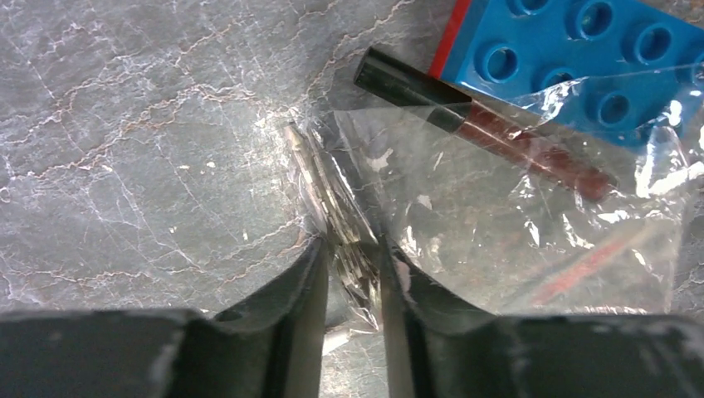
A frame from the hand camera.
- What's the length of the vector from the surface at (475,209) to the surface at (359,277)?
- Close to 57mm.
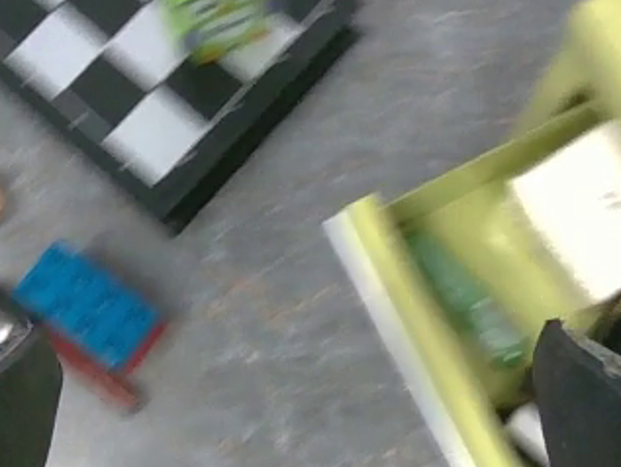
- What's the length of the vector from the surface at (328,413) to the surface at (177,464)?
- Close to 81mm.
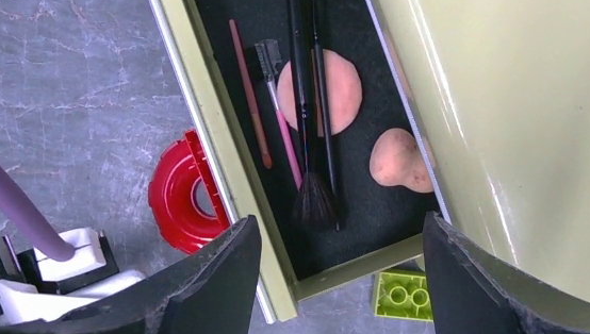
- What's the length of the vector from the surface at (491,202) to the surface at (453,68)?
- Close to 52mm.
